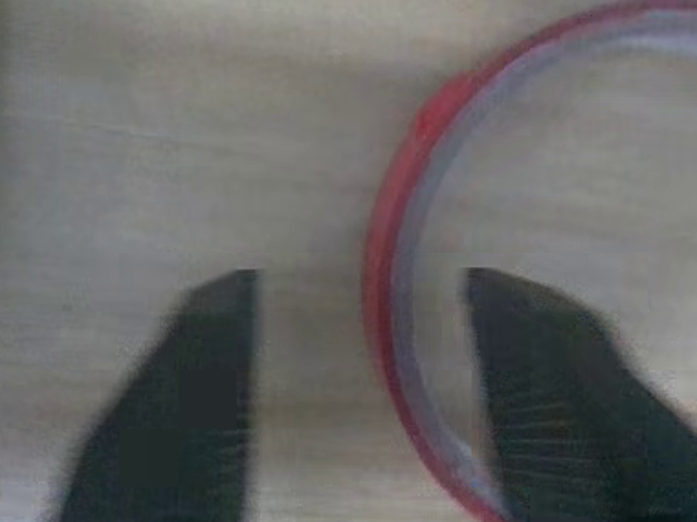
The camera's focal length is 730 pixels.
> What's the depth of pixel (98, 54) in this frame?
The distance from the camera to pixel (98, 54) is 10.0 cm.
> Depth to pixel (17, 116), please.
The scene depth at pixel (17, 116) is 9.8 cm.
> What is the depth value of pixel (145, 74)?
The estimated depth of pixel (145, 74) from the camera is 10.2 cm.
